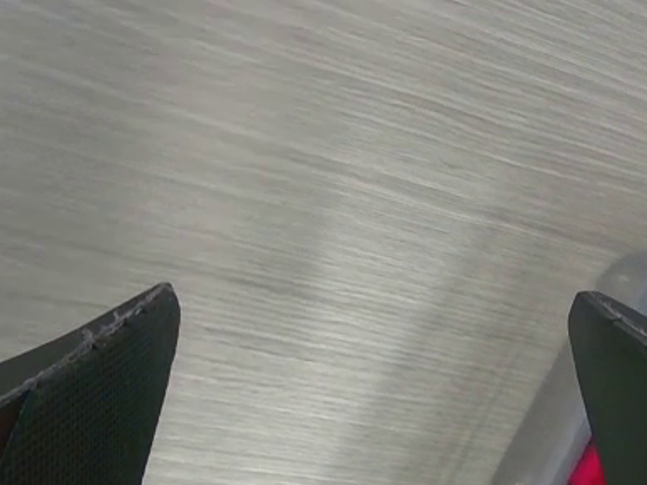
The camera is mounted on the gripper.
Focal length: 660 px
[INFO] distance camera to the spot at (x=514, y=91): 358 millimeters
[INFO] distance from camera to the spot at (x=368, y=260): 340 millimeters
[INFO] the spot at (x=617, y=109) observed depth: 372 millimeters
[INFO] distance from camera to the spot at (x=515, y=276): 357 millimeters
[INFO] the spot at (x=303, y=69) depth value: 334 millimeters
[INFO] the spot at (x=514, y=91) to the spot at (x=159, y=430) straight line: 255 millimeters
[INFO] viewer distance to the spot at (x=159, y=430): 320 millimeters
